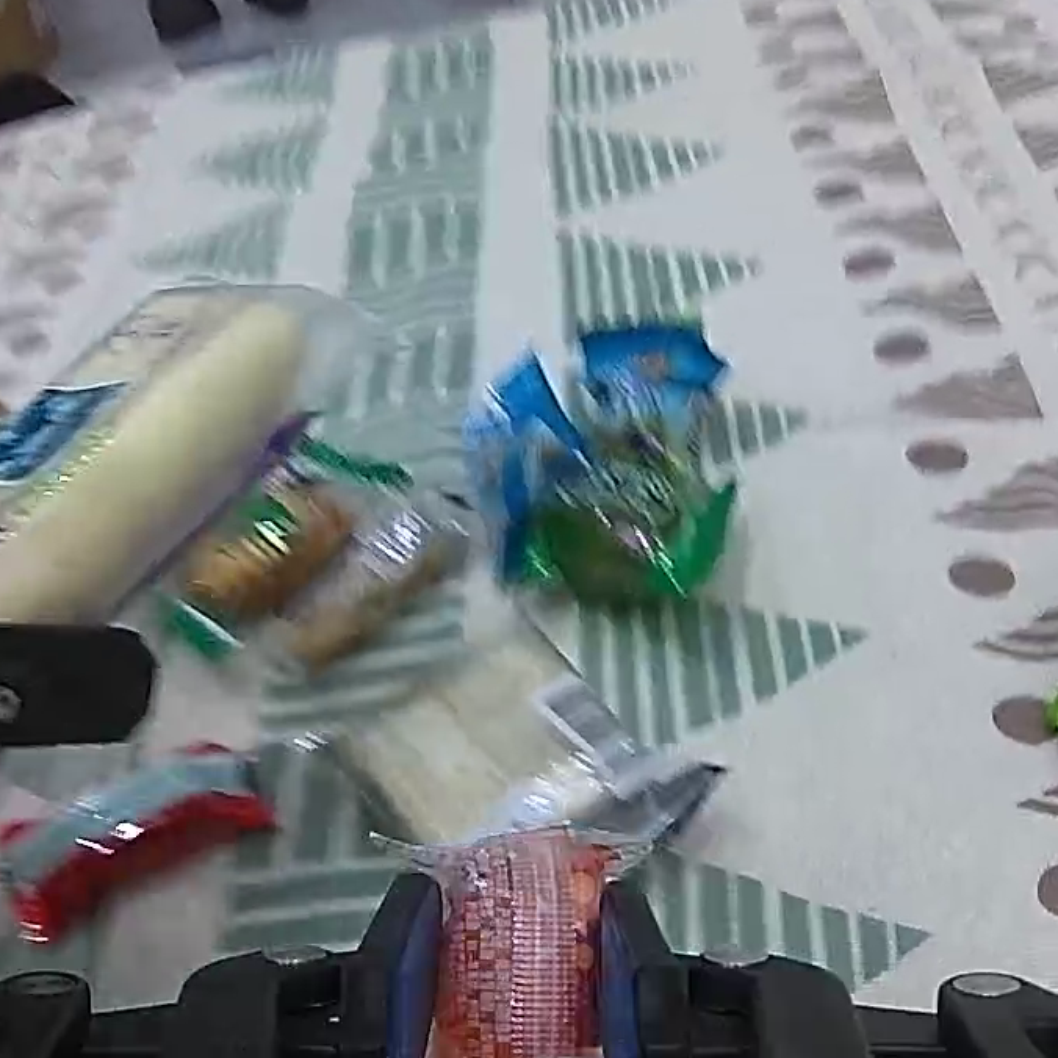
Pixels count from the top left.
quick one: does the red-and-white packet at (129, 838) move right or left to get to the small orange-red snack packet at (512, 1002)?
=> Right
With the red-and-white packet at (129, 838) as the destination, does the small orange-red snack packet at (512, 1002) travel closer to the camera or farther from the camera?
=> Farther
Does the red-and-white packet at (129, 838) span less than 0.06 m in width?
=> Yes
